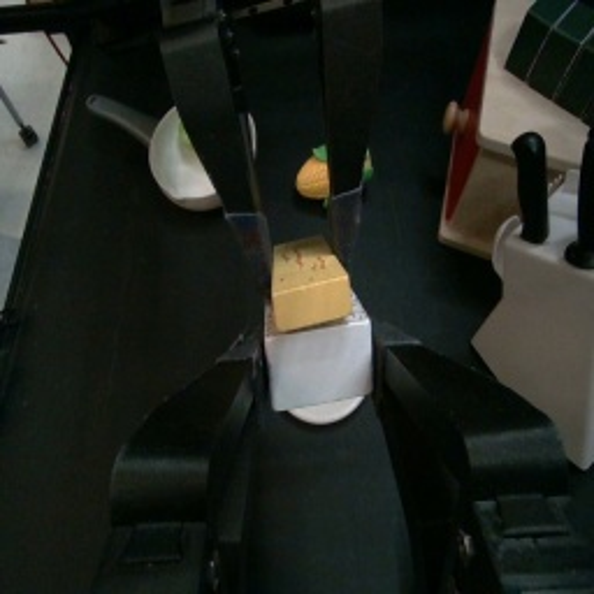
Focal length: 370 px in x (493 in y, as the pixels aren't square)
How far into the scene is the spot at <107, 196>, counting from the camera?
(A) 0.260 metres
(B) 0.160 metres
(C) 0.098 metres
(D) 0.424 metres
(D)
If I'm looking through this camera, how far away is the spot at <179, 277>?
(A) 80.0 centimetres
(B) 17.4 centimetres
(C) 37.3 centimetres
(C)
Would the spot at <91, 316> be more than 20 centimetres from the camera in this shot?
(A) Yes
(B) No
(A)
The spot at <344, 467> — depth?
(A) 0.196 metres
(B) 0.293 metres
(B)
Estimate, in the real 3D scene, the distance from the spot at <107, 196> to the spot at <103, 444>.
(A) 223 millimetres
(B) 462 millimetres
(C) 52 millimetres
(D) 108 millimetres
(A)
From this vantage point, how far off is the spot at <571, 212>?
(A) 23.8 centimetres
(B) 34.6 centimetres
(A)
